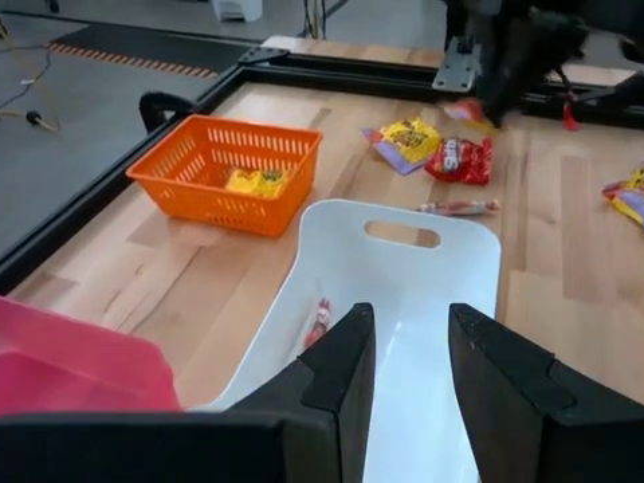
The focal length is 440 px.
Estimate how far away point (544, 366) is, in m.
0.071
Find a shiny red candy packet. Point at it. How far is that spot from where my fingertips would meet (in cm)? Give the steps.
Where the fingertips would meet: at (413, 321), depth ≈ 11.0 cm
Shiny red candy packet: at (459, 163), depth ≈ 45.8 cm
Forward = object depth − fingertip depth = 45.8 − 11.0 = 34.8 cm
Right of the fingertips ≈ 8.1 cm
Down from the fingertips ≈ -10.6 cm
Straight-line distance = √(forward² + right² + down²) = √(34.8² + 8.1² + (-10.6)²) = 37.3 cm
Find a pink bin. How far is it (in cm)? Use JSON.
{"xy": [30, 361], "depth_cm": 31.6}
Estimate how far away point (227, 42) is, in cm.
305.4
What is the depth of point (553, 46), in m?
0.285
